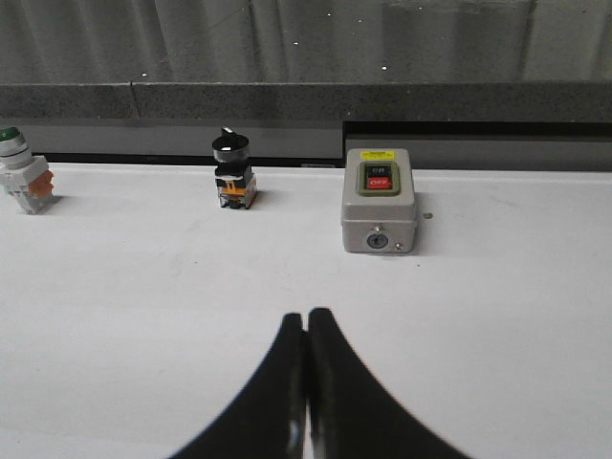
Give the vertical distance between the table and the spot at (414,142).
approx. 2.8 centimetres
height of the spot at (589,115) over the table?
approx. 6.5 centimetres
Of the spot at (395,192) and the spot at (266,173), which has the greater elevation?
the spot at (395,192)
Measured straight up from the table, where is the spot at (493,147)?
approx. 2.3 centimetres
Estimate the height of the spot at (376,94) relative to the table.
approx. 8.6 centimetres
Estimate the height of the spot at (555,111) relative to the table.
approx. 6.9 centimetres
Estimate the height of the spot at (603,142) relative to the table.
approx. 3.0 centimetres
